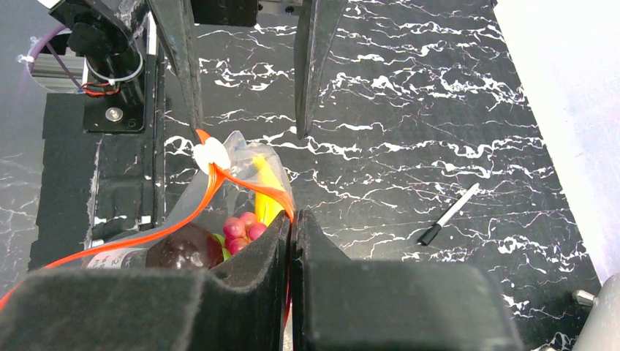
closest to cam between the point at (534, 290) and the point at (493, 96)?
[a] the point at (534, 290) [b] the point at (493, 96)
[a] the point at (534, 290)
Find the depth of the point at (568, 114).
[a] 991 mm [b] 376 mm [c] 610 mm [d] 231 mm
[c] 610 mm
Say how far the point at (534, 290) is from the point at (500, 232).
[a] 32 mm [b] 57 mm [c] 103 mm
[c] 103 mm
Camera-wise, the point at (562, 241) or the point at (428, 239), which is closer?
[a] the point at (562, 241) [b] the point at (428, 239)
[b] the point at (428, 239)
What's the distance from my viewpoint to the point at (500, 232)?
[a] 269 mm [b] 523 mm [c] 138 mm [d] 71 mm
[b] 523 mm
